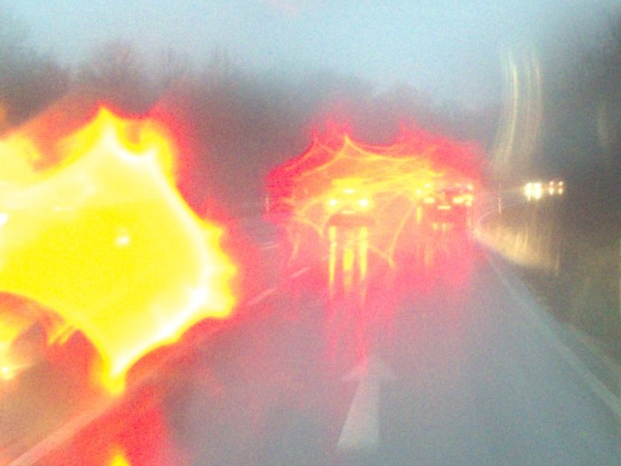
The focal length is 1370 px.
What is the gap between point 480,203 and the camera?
173 ft

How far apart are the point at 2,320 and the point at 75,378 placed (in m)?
0.74

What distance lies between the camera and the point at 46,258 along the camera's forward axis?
37.8 ft

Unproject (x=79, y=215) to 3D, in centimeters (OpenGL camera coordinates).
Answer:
(-190, 14, -1153)

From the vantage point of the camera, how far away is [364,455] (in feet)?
28.5

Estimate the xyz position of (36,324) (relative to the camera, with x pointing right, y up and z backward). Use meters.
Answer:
(-2.22, -0.70, -11.46)

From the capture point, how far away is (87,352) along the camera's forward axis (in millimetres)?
11486

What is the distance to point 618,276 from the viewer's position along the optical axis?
630 inches

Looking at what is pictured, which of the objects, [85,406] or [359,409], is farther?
[85,406]

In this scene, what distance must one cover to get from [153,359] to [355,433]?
337cm

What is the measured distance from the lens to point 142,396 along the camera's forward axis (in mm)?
11427

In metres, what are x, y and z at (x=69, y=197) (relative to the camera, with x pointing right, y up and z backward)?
(-1.98, 0.28, -11.56)

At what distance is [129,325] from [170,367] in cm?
49

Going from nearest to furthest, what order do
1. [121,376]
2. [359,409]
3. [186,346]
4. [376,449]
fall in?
1. [376,449]
2. [359,409]
3. [121,376]
4. [186,346]

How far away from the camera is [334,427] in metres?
8.73

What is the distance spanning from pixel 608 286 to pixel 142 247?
6.59m

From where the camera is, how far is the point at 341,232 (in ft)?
191

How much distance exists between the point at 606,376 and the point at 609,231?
4.98 metres

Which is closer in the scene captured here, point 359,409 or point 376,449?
point 376,449

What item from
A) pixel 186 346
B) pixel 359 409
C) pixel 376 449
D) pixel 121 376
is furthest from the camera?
pixel 186 346

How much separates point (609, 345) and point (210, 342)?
4.03 meters

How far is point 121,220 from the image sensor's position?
11.8m
